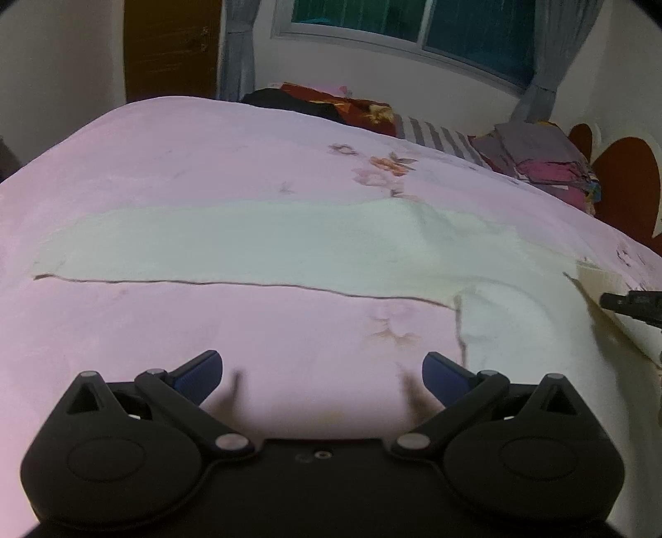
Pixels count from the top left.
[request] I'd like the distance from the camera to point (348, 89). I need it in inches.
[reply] That's 62.0 in.
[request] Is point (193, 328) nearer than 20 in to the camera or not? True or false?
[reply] True.
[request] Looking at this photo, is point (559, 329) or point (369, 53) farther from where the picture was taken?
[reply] Probably point (369, 53).
